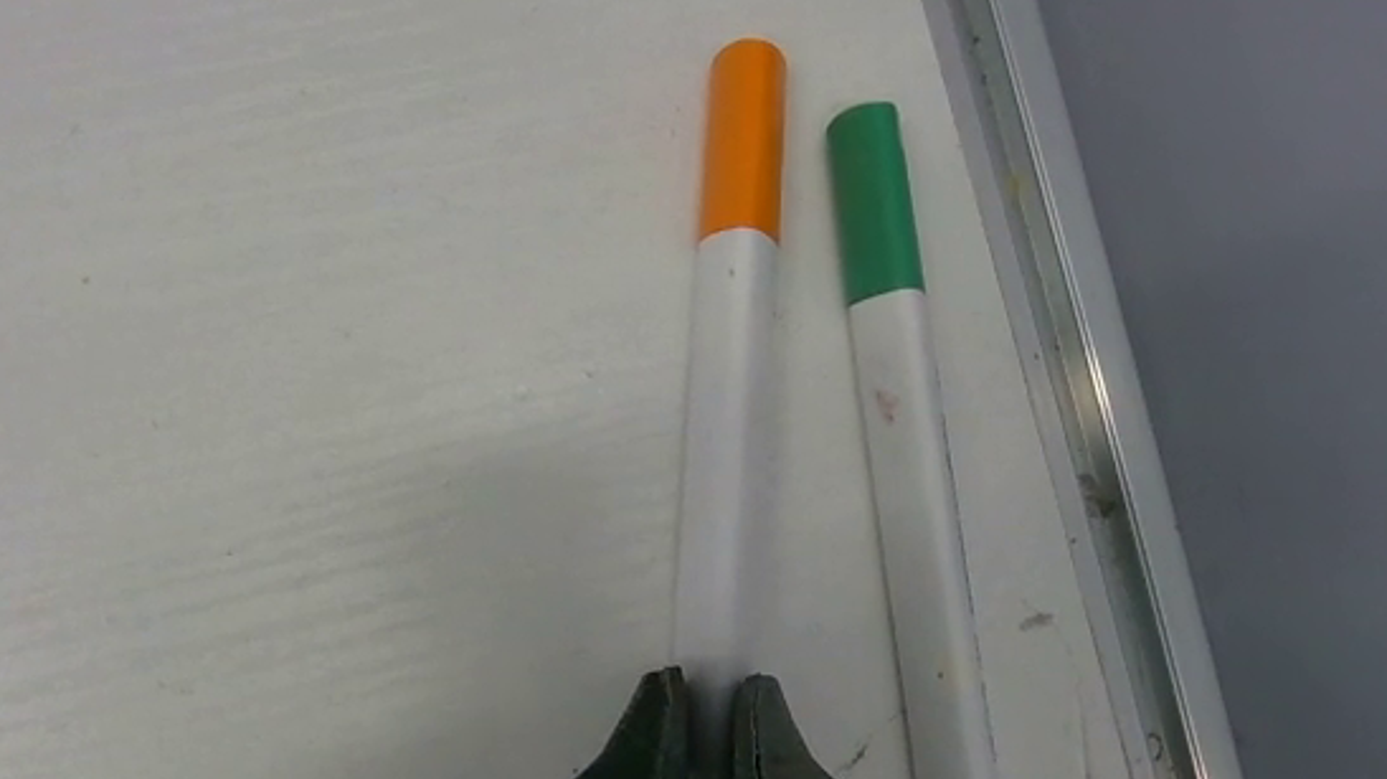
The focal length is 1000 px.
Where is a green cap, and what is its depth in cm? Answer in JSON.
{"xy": [865, 140], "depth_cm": 15.7}
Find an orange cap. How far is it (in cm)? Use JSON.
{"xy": [746, 69], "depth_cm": 15.5}
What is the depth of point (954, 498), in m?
0.162
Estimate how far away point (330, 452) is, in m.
0.148
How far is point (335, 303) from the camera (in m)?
0.149
